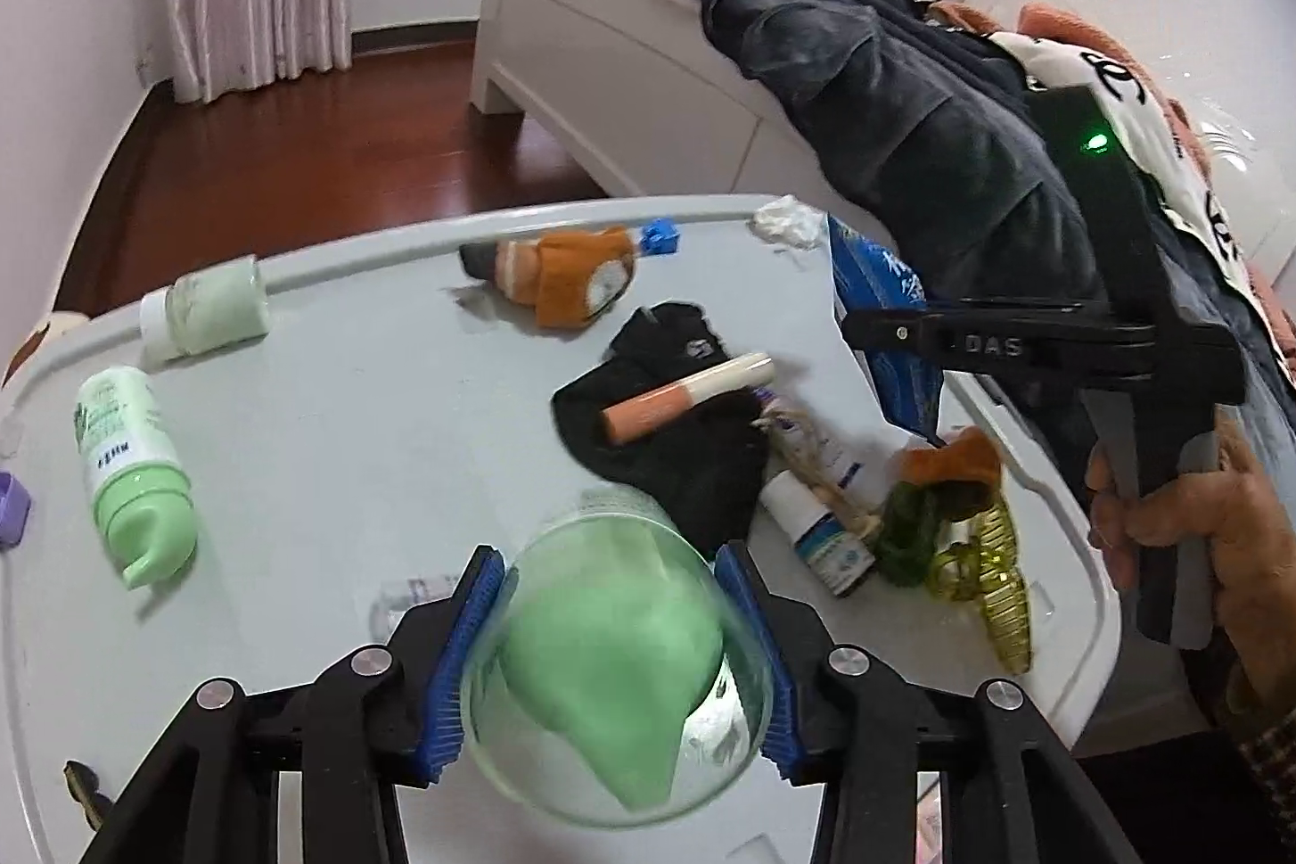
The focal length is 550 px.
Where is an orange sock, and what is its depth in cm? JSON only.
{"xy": [574, 275], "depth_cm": 25.5}
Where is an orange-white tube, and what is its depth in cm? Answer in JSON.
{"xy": [690, 396], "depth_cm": 23.9}
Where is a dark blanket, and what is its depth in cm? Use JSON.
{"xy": [877, 70], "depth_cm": 36.6}
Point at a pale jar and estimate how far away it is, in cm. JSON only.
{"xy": [204, 307], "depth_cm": 20.2}
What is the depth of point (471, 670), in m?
0.083
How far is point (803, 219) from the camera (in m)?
0.372
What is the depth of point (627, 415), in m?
0.234
